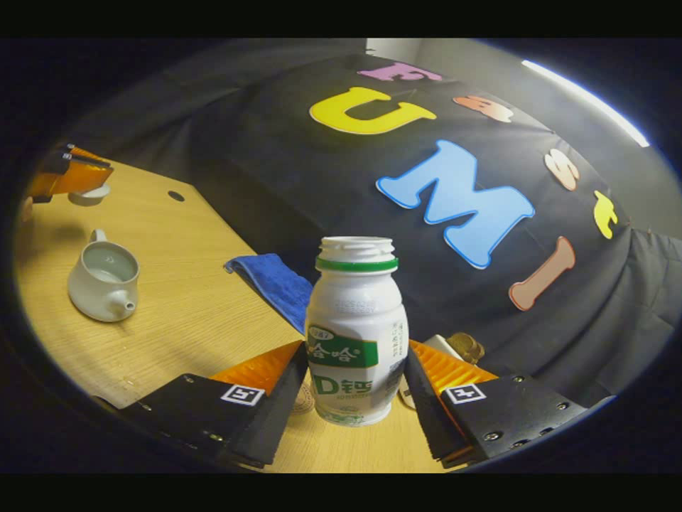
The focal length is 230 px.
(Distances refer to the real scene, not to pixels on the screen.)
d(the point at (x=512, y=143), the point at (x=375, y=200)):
52.5 centimeters
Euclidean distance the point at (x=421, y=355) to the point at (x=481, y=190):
53.8 centimeters
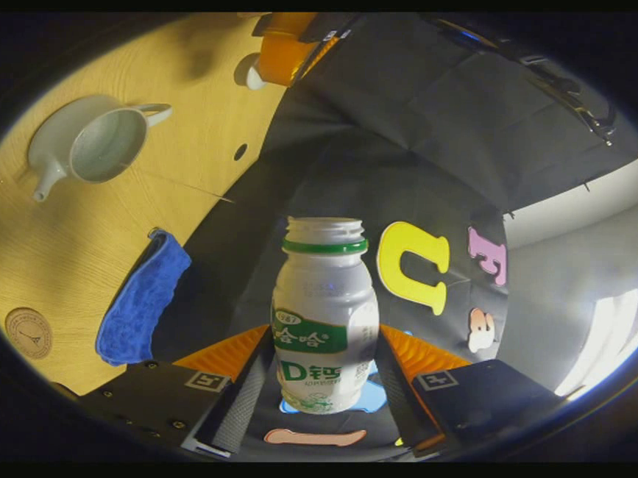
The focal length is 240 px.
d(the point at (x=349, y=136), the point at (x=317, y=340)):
70.8 centimeters
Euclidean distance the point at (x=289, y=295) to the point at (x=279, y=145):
62.5 centimeters
